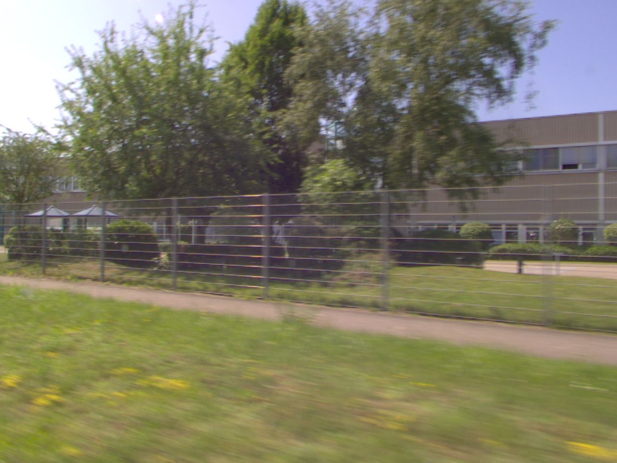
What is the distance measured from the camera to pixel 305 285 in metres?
11.3

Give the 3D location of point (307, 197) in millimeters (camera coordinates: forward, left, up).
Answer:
(13476, 39, 895)

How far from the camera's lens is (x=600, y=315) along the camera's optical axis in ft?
26.4

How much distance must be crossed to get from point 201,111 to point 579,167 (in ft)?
124

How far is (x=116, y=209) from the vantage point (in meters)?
12.1

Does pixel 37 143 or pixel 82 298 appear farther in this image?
pixel 37 143

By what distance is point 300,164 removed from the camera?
19.6m

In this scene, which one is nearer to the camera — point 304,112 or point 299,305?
point 299,305

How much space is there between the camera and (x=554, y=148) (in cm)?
3706

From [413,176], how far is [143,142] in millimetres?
7777

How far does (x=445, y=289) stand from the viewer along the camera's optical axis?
391 inches

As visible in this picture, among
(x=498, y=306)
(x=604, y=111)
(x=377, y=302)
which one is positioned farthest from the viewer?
(x=604, y=111)

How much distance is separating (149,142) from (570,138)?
33.3 m

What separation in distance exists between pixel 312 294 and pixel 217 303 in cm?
197

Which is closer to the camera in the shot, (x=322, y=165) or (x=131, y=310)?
(x=131, y=310)

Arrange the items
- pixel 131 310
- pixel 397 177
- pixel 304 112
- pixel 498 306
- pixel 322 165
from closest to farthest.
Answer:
pixel 131 310 < pixel 498 306 < pixel 397 177 < pixel 304 112 < pixel 322 165

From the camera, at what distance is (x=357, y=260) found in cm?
1120

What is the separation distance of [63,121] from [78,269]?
5.07 meters

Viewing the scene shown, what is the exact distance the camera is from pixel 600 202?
36092 millimetres

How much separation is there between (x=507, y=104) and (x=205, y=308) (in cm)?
999

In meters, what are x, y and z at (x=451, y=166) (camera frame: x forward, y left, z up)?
(11.89, -3.36, 1.47)

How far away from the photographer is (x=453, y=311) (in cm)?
852

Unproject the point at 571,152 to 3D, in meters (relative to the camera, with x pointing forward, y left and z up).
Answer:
(36.72, -18.83, 5.47)
